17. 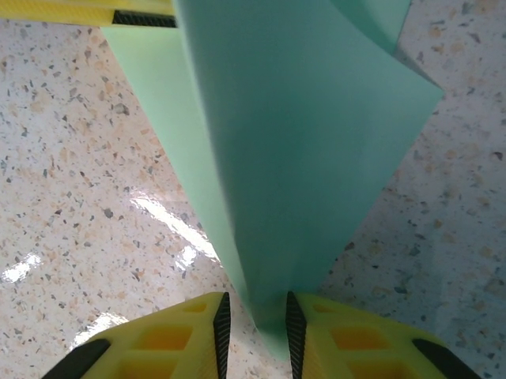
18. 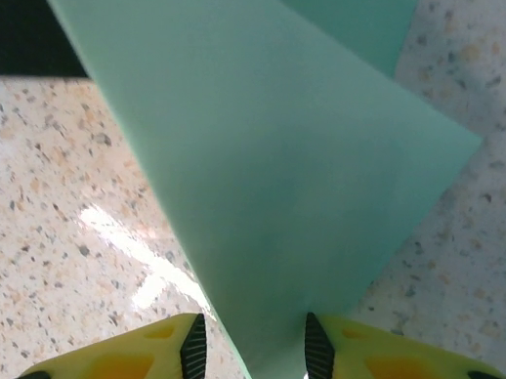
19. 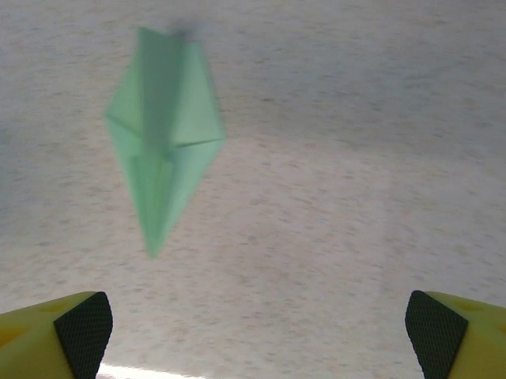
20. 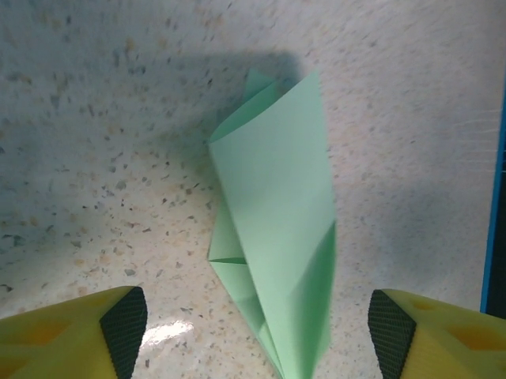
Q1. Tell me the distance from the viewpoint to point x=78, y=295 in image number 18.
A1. 126 millimetres

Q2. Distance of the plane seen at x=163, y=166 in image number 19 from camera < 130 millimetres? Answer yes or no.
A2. No

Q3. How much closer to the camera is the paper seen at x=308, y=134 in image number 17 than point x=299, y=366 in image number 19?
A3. 174 millimetres

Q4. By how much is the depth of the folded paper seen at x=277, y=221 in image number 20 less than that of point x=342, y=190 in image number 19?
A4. 136 millimetres

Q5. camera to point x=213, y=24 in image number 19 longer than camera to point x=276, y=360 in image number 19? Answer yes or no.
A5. Yes

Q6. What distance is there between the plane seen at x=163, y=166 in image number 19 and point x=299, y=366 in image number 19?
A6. 212 millimetres

